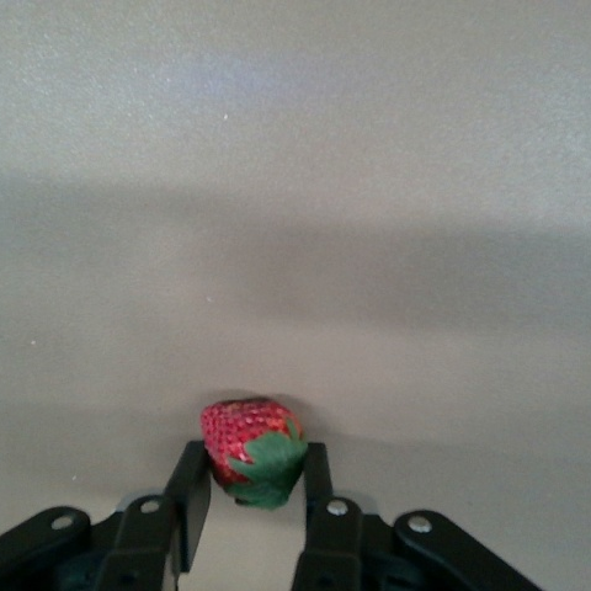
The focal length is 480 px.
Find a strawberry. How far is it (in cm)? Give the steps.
Position in the image: (255, 443)
Opposite edges: (247, 399), (268, 508)
Apparent size = √((268 − 247)² + (508 − 399)²) = 111 px
Actual size ≈ 3.4 cm
Depth = focal length × actual size ÷ apparent size = 480 × 3.4 ÷ 111 = 14.7 cm
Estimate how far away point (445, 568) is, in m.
0.095
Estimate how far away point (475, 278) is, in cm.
14.9
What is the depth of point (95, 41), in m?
0.135
